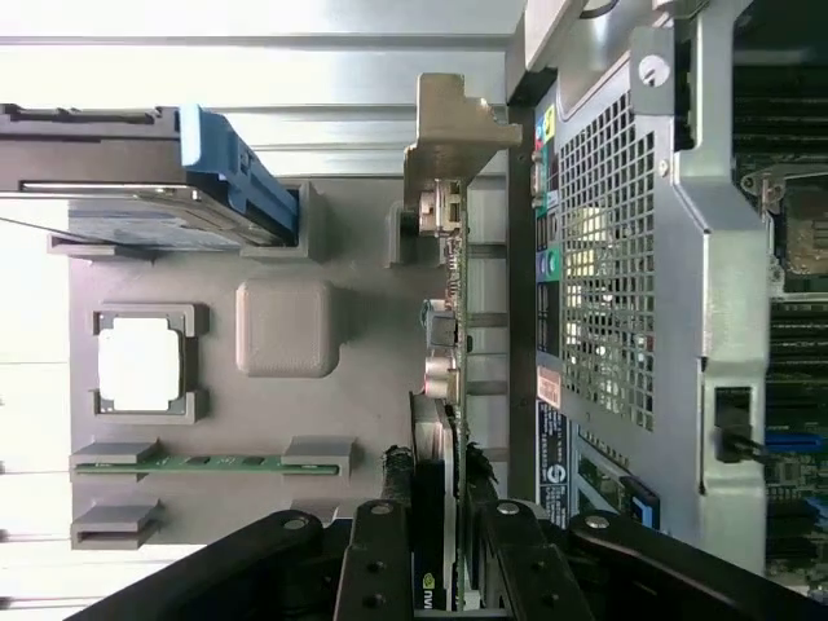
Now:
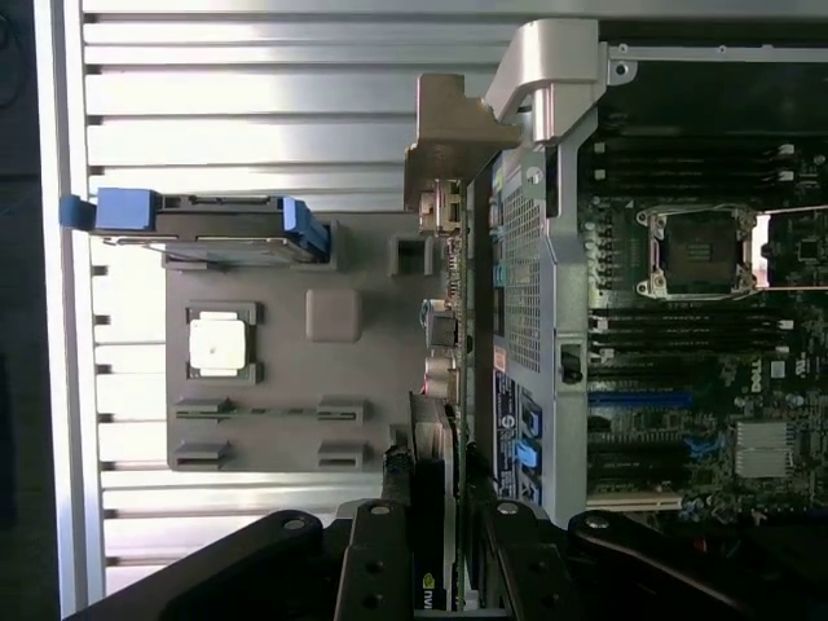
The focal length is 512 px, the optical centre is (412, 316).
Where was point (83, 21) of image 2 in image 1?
out of view
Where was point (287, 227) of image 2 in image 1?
[187, 161]
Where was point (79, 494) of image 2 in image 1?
out of view
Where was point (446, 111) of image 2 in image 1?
moved
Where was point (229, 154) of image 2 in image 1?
[161, 95]
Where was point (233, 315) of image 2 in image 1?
[162, 322]
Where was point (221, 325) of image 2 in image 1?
[144, 336]
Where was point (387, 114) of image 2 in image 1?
[384, 39]
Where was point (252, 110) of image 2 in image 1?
[193, 33]
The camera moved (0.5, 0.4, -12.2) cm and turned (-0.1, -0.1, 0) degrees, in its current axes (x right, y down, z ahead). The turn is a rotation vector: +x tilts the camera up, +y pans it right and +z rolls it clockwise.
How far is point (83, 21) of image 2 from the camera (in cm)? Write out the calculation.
Match in image 1: out of view, so can't triangulate
Estimated depth ≈ 40.7 cm
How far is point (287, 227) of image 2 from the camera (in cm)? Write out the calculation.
Match in image 1: (187, 161)
Lens distortion: small
Corrected for the turn = (187, 161) rotated by (0.1, 0.1, 0) degrees = (188, 160)
Disparity in x = 188 - 287 = -99 px
Pixels from centre = 188 - 412 = -224 px
Depth = (focal length * move right - pixels from centre * move ahead) / disparity = (512 * 0.5 - (-224) * (-12.2)) / (-99) = (256 - 2732.8) / (-99) = -2476.8 / (-99) = 25.0 cm
